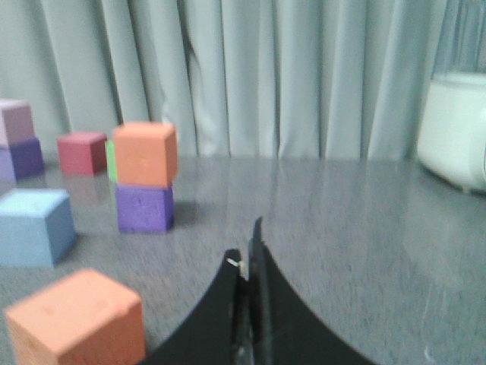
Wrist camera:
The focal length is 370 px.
Distance from the fingertips to the blue block @ (38,235): 34.4 centimeters.
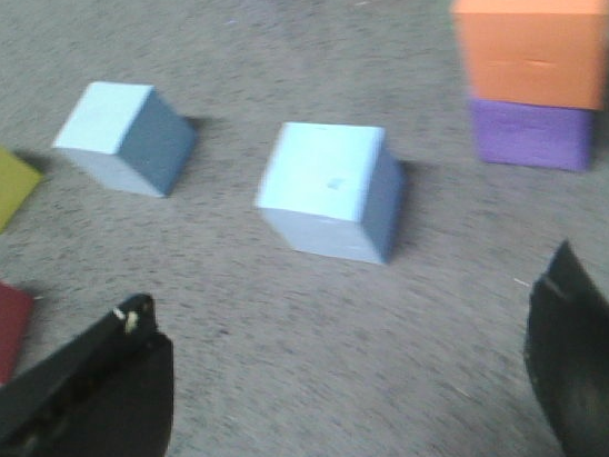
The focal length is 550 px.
Distance from the fingertips to the blue block @ (122,136): 30.0 centimeters.
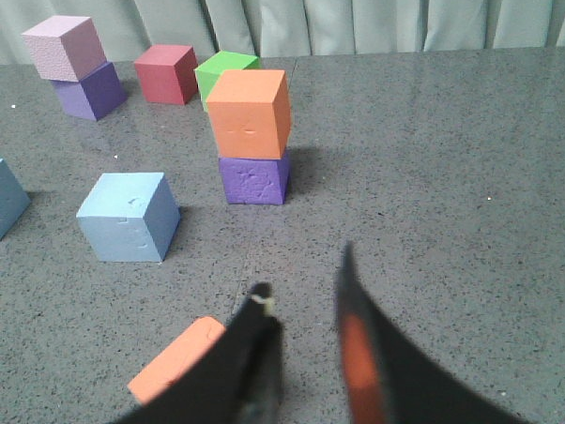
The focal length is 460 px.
Distance from the fingertips to the blue block @ (128,217): 31.5 centimeters.
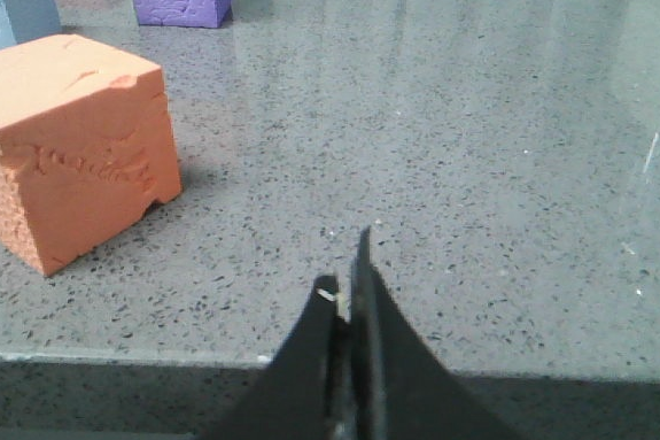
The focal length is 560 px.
Distance from the fingertips to the large orange cube @ (75,151): 12.5 centimeters.
